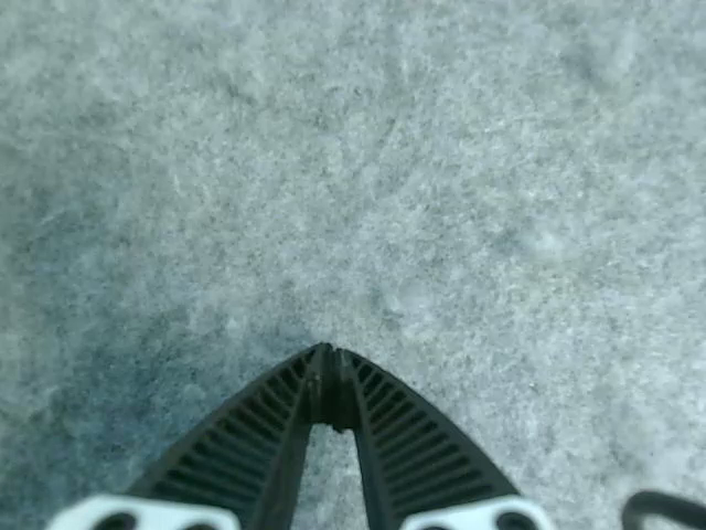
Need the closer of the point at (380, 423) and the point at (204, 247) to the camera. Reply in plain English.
Should be the point at (380, 423).
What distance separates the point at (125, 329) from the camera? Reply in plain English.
Estimated at 140 millimetres.
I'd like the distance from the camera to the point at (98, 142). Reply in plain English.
Estimated at 149 millimetres.
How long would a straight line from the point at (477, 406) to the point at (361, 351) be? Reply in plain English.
It comes to 34 millimetres.
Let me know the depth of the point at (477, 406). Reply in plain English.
About 133 millimetres from the camera.
